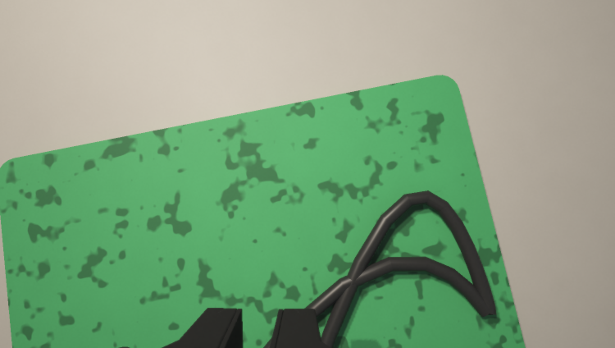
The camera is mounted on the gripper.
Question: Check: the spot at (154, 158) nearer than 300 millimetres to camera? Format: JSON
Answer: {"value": true}

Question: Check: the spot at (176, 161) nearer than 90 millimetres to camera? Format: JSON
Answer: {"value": false}

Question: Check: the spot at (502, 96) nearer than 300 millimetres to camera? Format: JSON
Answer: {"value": true}

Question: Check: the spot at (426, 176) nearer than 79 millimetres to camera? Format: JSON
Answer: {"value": false}

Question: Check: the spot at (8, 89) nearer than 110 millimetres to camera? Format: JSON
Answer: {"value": false}

